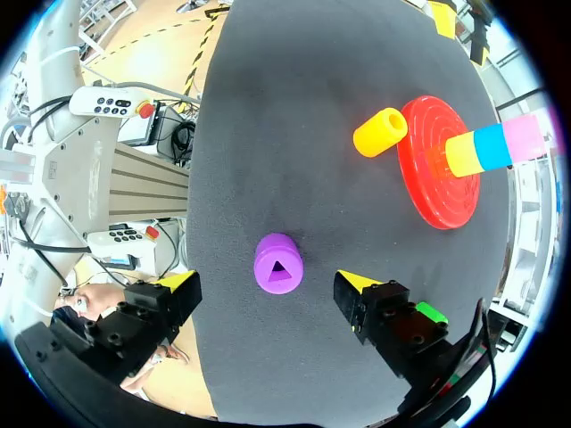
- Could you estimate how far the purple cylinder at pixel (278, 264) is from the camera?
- 11.4 cm, roughly.
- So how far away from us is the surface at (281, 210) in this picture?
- Estimated at 16.5 cm.
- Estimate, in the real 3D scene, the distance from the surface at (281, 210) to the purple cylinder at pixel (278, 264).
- 6.1 cm
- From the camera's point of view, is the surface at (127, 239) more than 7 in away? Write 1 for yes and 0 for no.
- 1
